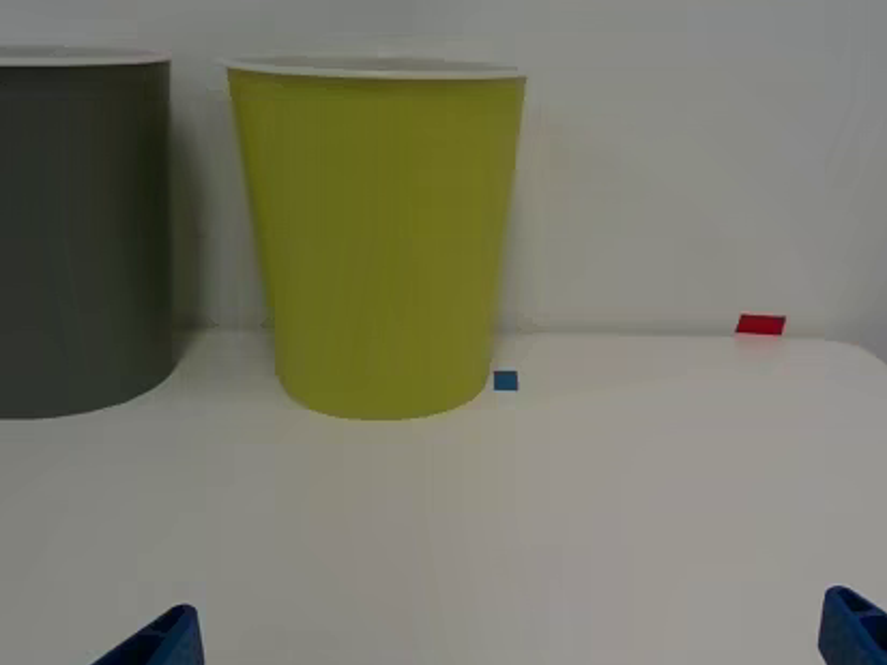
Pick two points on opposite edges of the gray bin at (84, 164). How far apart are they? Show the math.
Physical size ~ 23.3 cm
Edge pixels: (86, 52), (86, 408)
Size in pixels = 408 - 52 = 356 px
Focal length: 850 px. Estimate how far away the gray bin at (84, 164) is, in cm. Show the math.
Depth = focal length * physical size / size in pixels = 850 * 23.3 / 356 = 55.6 cm
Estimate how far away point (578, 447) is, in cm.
56.1
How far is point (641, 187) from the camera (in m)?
0.715
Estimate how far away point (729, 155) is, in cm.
70.8
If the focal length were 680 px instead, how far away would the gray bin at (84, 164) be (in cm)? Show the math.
Depth = focal length * physical size / size in pixels = 680 * 23.3 / 356 = 44.5 cm
